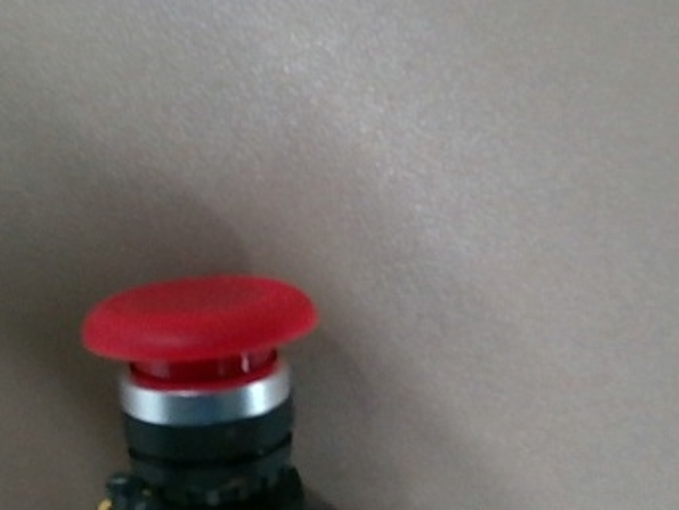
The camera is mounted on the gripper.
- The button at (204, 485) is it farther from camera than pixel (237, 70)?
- Nope
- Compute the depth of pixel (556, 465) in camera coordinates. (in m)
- 0.159 m
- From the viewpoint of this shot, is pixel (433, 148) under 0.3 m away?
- Yep
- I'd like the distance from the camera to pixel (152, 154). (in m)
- 0.143 m
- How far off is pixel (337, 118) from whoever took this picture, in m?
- 0.147 m
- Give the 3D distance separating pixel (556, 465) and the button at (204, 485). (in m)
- 0.077 m
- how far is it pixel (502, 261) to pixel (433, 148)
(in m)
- 0.026 m
